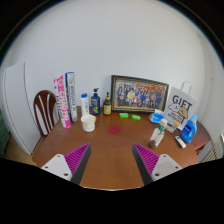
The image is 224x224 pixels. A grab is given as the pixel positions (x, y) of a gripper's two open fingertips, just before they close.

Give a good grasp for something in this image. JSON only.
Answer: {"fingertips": [[158, 124], [166, 127]]}

